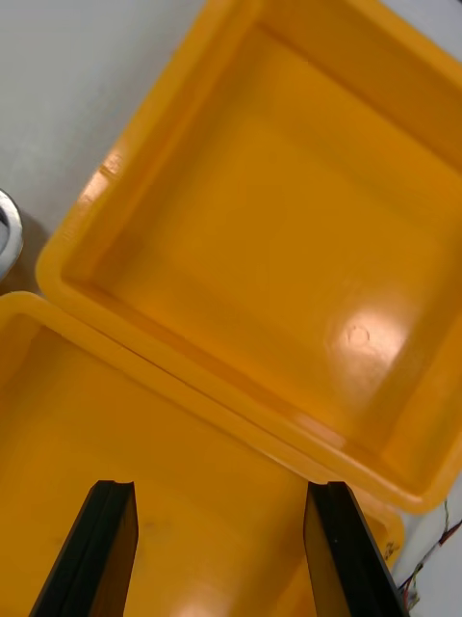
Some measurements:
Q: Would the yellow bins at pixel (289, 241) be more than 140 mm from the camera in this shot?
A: yep
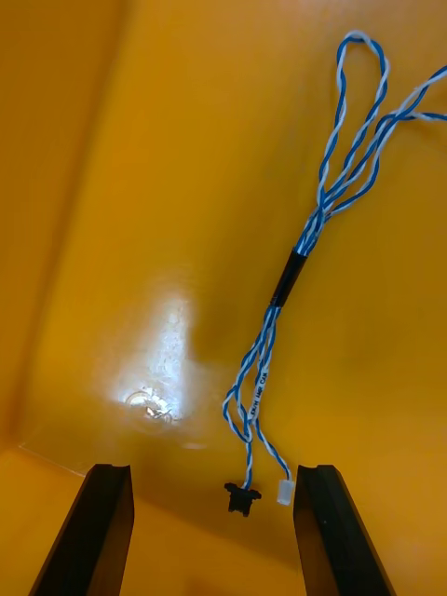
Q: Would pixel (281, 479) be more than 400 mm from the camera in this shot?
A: nope
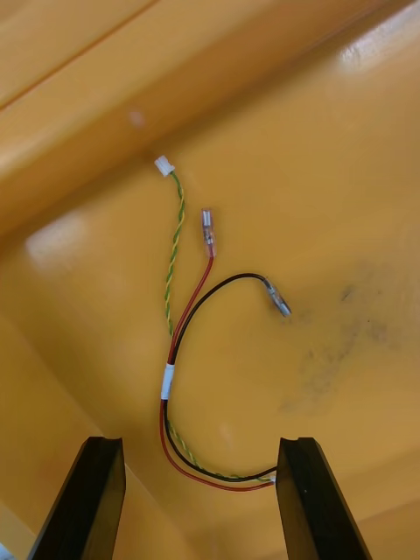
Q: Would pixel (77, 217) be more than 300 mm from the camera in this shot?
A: nope
